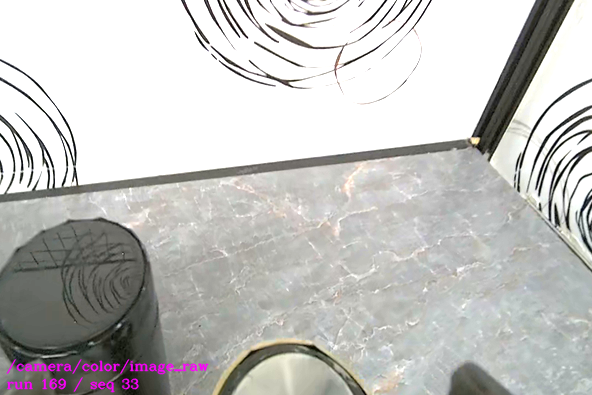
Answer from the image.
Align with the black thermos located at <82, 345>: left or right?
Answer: left
